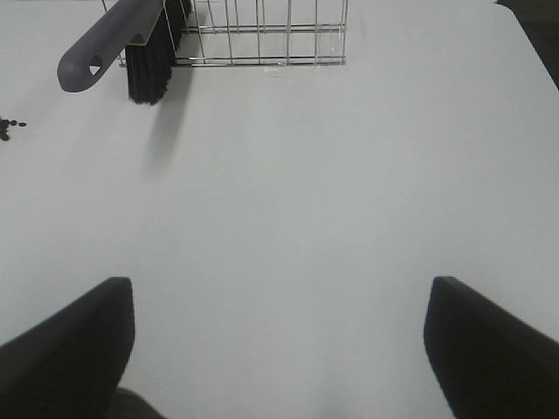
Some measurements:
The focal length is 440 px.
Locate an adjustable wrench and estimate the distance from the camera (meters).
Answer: Not in this picture.
